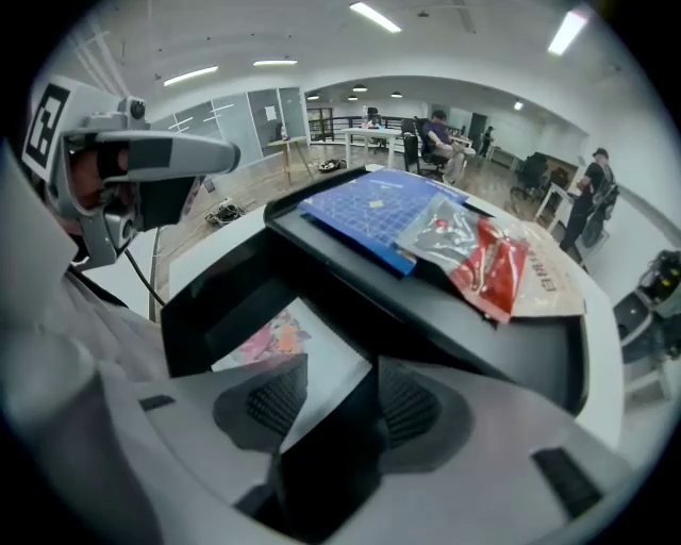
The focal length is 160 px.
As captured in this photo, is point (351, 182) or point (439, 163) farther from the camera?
point (439, 163)

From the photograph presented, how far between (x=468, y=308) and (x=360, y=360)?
3.03 inches

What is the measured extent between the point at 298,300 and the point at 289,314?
1.4 cm

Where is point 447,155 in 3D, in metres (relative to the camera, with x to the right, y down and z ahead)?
(1.516, -1.742, 1.755)

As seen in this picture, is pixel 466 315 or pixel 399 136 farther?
pixel 399 136

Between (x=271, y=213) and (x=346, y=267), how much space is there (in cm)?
8.4

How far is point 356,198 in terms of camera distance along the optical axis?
0.381ft

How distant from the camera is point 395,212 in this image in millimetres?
96

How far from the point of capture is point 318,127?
153.15 inches

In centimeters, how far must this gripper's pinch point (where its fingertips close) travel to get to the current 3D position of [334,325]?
2.1

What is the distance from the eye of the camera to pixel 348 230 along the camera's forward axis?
0.093 m

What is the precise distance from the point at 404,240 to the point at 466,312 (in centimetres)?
4.8

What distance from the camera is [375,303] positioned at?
77mm

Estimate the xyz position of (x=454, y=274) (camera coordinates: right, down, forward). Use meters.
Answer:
(0.055, -0.001, 0.070)

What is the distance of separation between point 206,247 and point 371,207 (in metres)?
0.280

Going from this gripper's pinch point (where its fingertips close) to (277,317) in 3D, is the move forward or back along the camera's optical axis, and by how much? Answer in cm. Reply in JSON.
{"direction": "forward", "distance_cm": 2.0}

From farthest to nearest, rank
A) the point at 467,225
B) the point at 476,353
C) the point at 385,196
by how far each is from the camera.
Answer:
the point at 385,196
the point at 467,225
the point at 476,353

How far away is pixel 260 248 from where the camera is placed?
0.130 meters

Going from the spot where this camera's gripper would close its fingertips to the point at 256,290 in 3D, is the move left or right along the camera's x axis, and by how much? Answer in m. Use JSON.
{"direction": "left", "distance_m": 0.079}

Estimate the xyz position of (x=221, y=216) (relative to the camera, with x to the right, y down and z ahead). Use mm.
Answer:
(-1532, -756, 1686)

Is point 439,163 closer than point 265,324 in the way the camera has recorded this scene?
No

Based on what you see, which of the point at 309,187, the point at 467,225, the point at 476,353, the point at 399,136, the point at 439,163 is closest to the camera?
the point at 476,353

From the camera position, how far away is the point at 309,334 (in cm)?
11.8

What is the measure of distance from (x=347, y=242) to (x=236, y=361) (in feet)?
0.412

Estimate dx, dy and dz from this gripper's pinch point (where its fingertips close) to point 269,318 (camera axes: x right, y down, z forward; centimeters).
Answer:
(-5.6, -1.6, 2.3)

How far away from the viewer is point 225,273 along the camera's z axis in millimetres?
117

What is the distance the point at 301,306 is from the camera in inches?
5.20
